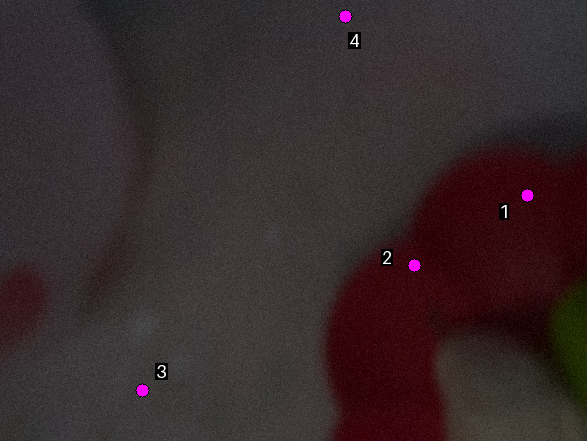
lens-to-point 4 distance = 379mm.
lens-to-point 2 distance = 283mm.
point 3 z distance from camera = 368mm.
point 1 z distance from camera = 271mm.
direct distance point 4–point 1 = 183mm.
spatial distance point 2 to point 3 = 194mm.
